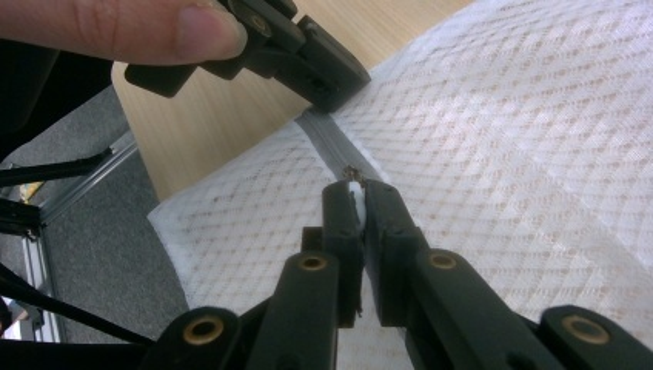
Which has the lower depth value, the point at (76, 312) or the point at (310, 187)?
Going with the point at (310, 187).

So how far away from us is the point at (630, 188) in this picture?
Its depth is about 12 cm.

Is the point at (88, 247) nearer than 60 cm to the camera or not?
no

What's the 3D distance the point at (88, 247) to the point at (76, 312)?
roughly 91 cm

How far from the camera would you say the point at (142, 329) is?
Somewhere near 92 cm.

